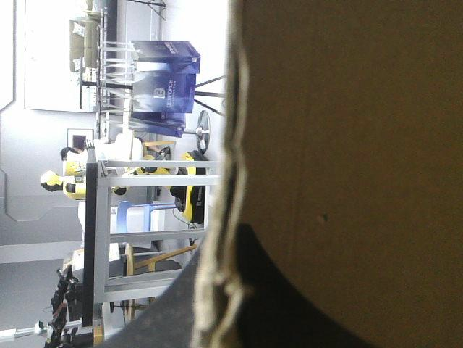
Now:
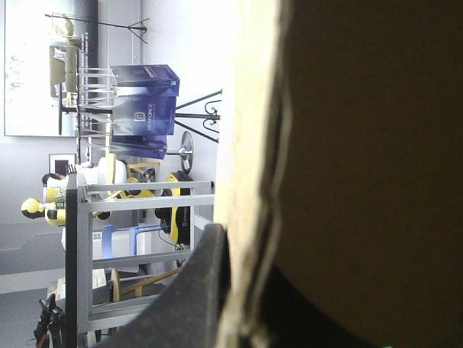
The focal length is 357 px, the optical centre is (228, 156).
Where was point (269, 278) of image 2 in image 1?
on the gripper
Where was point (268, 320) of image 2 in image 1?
on the gripper
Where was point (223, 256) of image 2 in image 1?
on the gripper
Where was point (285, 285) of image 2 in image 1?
on the gripper
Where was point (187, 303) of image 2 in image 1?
on the gripper
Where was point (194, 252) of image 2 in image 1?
on the gripper
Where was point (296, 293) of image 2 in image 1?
on the gripper
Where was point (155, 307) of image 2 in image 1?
on the gripper
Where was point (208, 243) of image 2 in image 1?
on the gripper
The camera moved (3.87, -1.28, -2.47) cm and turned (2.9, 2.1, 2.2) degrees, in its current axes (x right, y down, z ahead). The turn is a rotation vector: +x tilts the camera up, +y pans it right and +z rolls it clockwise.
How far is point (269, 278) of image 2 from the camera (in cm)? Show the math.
Same point in image 1: it moves with the camera, so can't triangulate
Estimated depth ≈ 8.3 cm
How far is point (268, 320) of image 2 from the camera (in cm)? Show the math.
Same point in image 1: it moves with the camera, so can't triangulate
Estimated depth ≈ 6.6 cm
